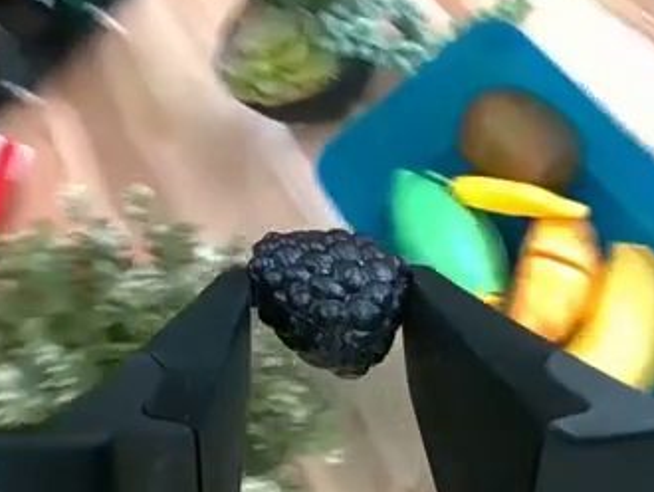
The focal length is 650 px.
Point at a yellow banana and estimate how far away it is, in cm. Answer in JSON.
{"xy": [629, 336], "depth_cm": 27.8}
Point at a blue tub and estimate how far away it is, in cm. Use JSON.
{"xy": [647, 211], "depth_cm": 30.1}
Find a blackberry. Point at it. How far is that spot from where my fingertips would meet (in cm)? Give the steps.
Where the fingertips would meet: at (337, 295), depth ≈ 10.9 cm
Blackberry: at (329, 282), depth ≈ 9.9 cm
Forward = object depth - fingertip depth = 9.9 - 10.9 = -1.0 cm
Right of the fingertips ≈ -0.2 cm
Down from the fingertips ≈ -0.4 cm
Straight-line distance = √(forward² + right² + down²) = √((-1.0)² + (-0.2)² + (-0.4)²) = 1.1 cm
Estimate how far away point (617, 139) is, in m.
0.285
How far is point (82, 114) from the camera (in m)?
0.565
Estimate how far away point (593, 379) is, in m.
0.067
